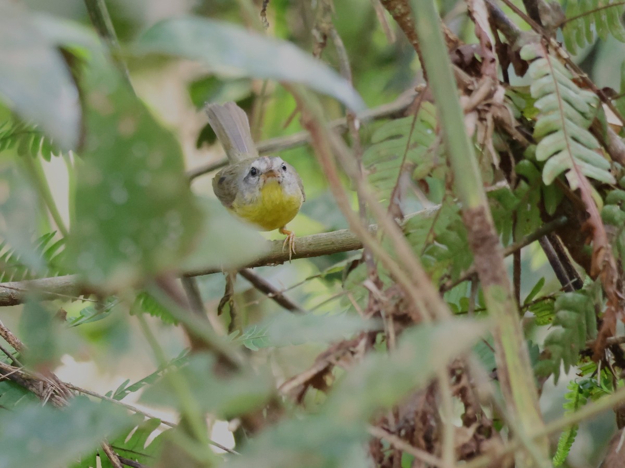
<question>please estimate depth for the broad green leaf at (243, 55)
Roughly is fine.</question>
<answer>The broad green leaf at (243, 55) has a depth from the camera of 42 centimetres.</answer>
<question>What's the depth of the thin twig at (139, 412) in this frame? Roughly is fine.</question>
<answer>The camera is separated from the thin twig at (139, 412) by 62 centimetres.</answer>
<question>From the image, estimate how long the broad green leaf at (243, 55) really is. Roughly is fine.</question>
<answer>The estimated length of the broad green leaf at (243, 55) is 10 centimetres.</answer>
